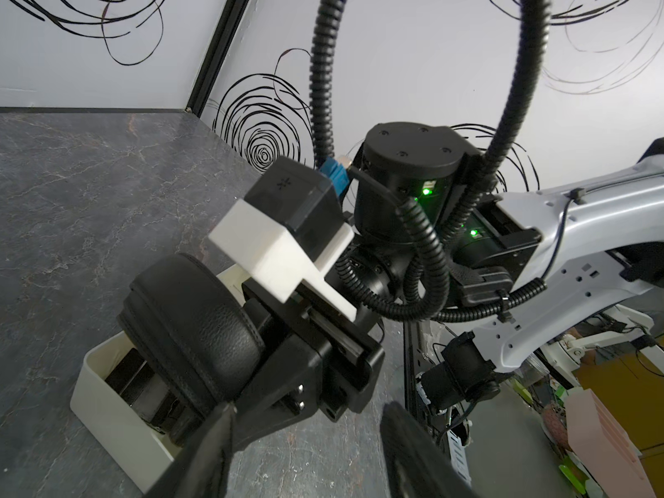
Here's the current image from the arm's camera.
I'd like the distance from the camera to the surface at (463, 446). I need it in cm.
50.6
Is the surface at (6, 396) nearer than 13 cm to the camera or not?
no
Is the surface at (72, 64) or the surface at (328, 319) the nearer one?
surface at (328, 319)
depth of the surface at (103, 294)
I need it in cm.
27.4
Along the viewing direction, how far away is the surface at (113, 145)? I need it in cm.
42.2
Can you tell how far the surface at (617, 137) is from the camera? I need it in cm.
59.4
